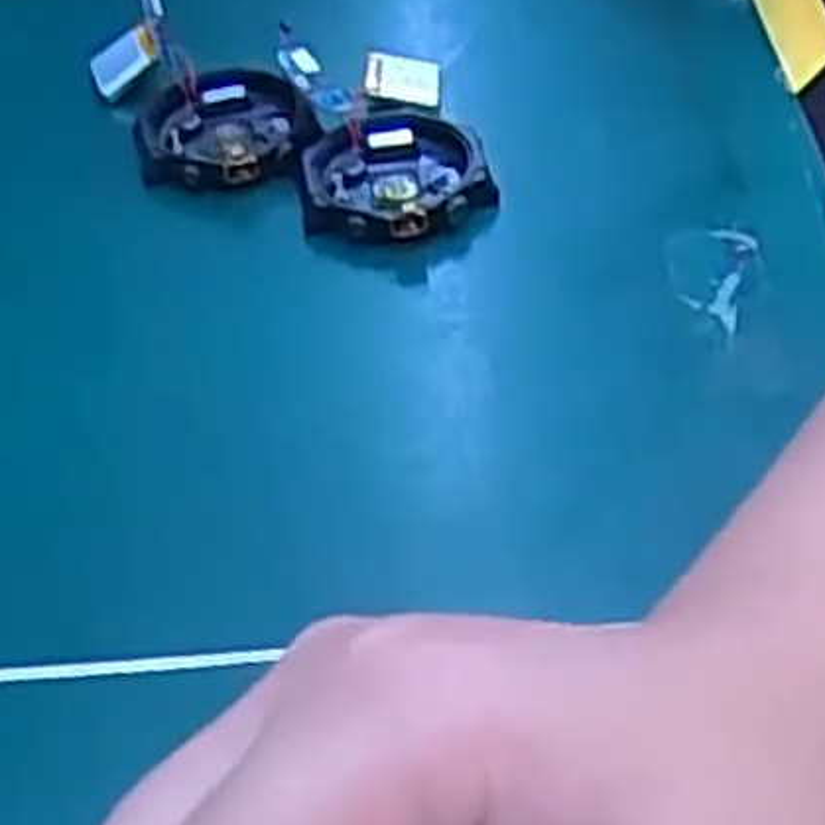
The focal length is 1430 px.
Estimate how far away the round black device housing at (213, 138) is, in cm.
43.3
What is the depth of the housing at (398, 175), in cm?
41.5
